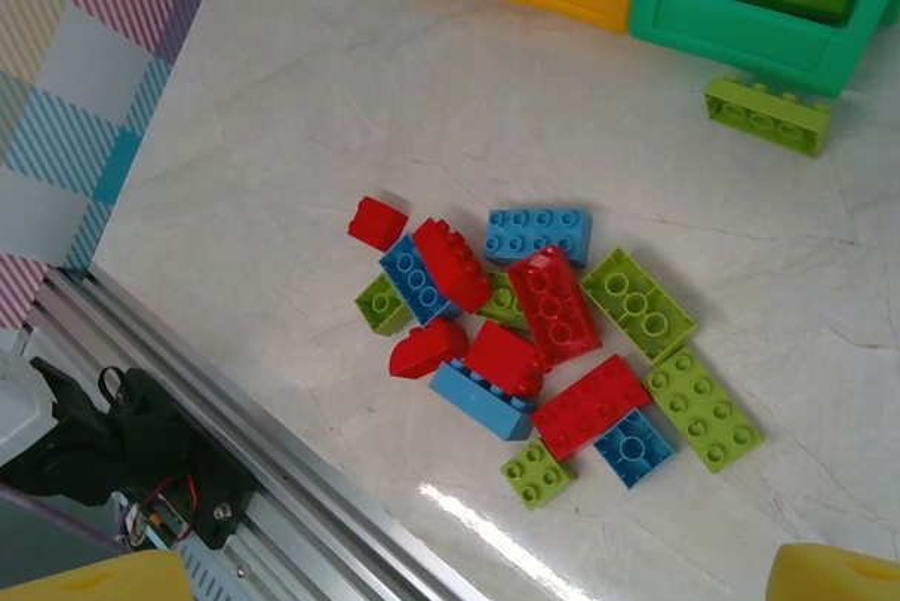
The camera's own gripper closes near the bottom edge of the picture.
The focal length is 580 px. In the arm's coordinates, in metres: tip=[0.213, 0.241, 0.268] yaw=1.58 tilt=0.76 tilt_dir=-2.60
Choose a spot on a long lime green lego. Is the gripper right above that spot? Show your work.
Long lime green lego: pixel (690, 396)
Where the gripper would land: (676, 492)
Gap right in the picture ≈ 0.011 m
Gap up in the picture ≈ 0.052 m
Picture right, in the arm's axes = (cos(yaw), sin(yaw)) = (cos(1.58), sin(1.58)) = (-0.009, 1.000)
Picture up, in the arm's axes = (-sin(yaw), cos(yaw)) = (-1.000, -0.009)
Move = gap right * picture right + gap up * picture up = 0.011 * (-0.009, 1.000) + 0.052 * (-1.000, -0.009) = (-0.052, 0.011) m
Target = tip + move = (0.213, 0.241) + (-0.052, 0.011) = (0.161, 0.252) m
Distance to move = sqrt((-0.052)^2 + 0.011^2) = 0.053 m
Lined up (within 0.02 m)? 0.053 >= 0.02, so no
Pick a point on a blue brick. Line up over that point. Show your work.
Blue brick: pixel (519, 233)
Where the gripper would land: (676, 492)
Gap right in the picture ≈ -0.080 m
Gap up in the picture ≈ 0.159 m
Picture right, in the arm's axes = (cos(yaw), sin(yaw)) = (cos(1.58), sin(1.58)) = (-0.009, 1.000)
Picture up, in the arm's axes = (-sin(yaw), cos(yaw)) = (-1.000, -0.009)
Move = gap right * picture right + gap up * picture up = -0.080 * (-0.009, 1.000) + 0.159 * (-1.000, -0.009) = (-0.158, -0.081) m
Target = tip + move = (0.213, 0.241) + (-0.158, -0.081) = (0.055, 0.160) m
Distance to move = sqrt((-0.158)^2 + (-0.081)^2) = 0.178 m
Lined up to begin with (within 0.02 m)? 0.178 >= 0.02, so no
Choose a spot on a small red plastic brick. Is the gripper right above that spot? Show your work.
Small red plastic brick: pixel (598, 401)
Where the gripper would land: (676, 492)
Gap right in the picture ≈ -0.037 m
Gap up in the picture ≈ 0.051 m
Picture right, in the arm's axes = (cos(yaw), sin(yaw)) = (cos(1.58), sin(1.58)) = (-0.009, 1.000)
Picture up, in the arm's axes = (-sin(yaw), cos(yaw)) = (-1.000, -0.009)
Move = gap right * picture right + gap up * picture up = -0.037 * (-0.009, 1.000) + 0.051 * (-1.000, -0.009) = (-0.051, -0.037) m
Target = tip + move = (0.213, 0.241) + (-0.051, -0.037) = (0.162, 0.204) m
Distance to move = sqrt((-0.051)^2 + (-0.037)^2) = 0.063 m
Lined up (within 0.02 m)? 0.063 >= 0.02, so no
